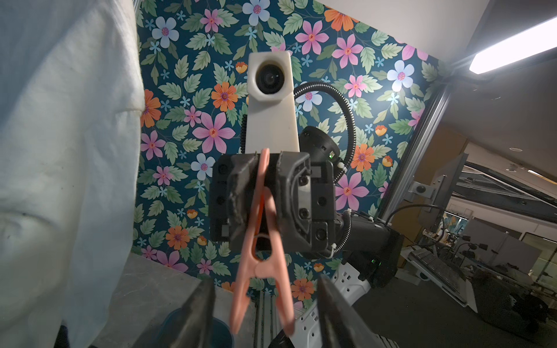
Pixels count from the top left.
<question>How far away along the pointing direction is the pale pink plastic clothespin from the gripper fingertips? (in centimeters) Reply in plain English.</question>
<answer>0.7 centimetres from the fingertips.</answer>
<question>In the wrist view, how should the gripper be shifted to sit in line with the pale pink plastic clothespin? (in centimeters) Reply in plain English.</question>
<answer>Approximately 0.3 centimetres right and 0.8 centimetres up.</answer>
